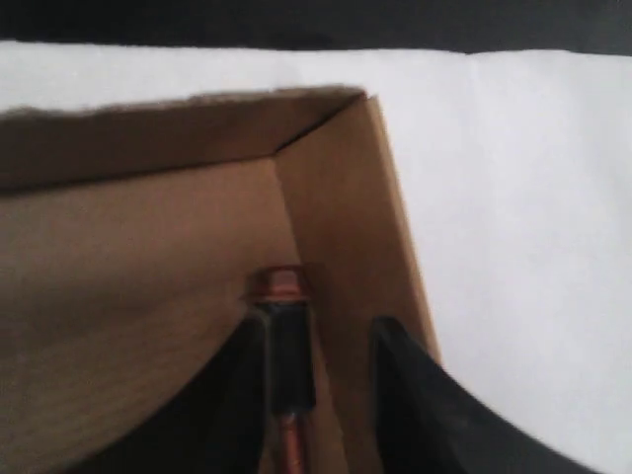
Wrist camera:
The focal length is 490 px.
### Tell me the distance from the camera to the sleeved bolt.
14.2 cm

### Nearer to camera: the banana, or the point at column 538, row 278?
can't see any banana

